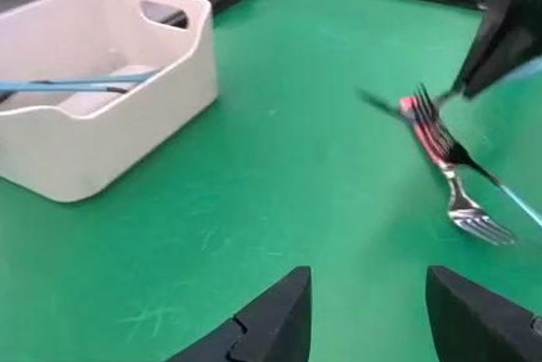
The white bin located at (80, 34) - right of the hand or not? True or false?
false
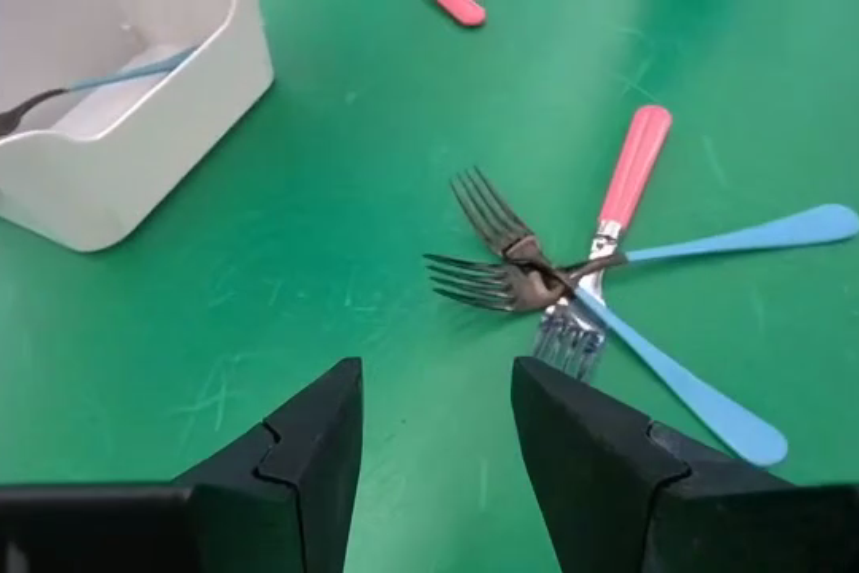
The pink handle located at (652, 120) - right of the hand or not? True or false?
true
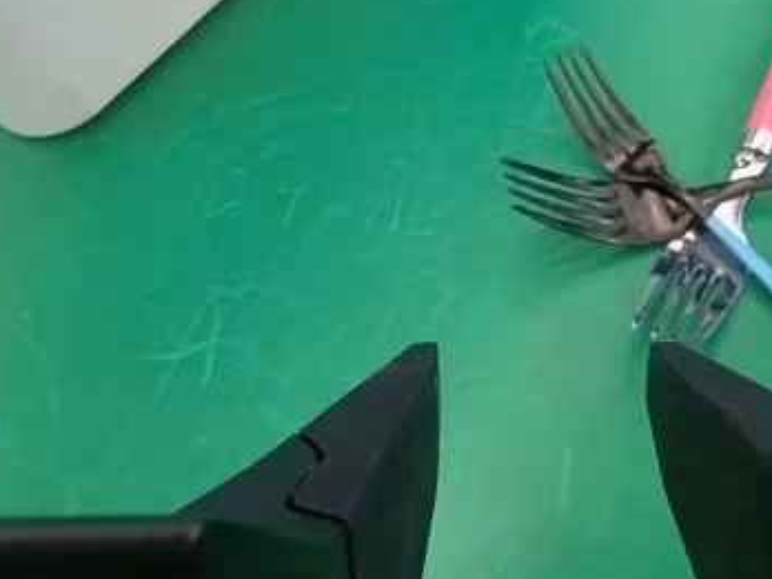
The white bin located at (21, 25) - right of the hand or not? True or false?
false
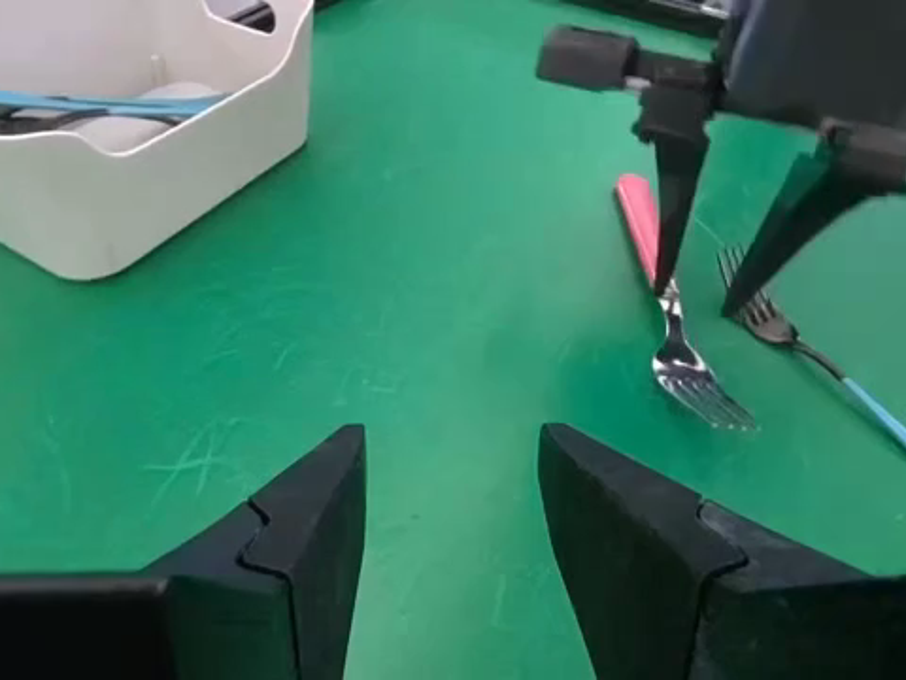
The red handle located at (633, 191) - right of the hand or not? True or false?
true
